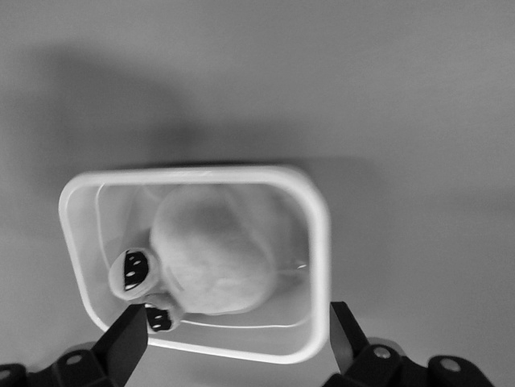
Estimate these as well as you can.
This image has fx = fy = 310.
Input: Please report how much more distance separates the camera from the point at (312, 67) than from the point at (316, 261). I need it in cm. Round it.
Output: About 8 cm
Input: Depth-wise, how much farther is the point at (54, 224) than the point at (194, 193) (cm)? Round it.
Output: About 21 cm
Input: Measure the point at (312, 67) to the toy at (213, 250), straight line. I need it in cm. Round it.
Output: About 26 cm
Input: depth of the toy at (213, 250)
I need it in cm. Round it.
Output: About 37 cm
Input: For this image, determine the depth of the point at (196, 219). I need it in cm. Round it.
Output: About 37 cm
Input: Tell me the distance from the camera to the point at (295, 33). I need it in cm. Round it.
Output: About 39 cm
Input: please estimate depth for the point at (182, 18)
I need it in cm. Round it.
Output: About 42 cm
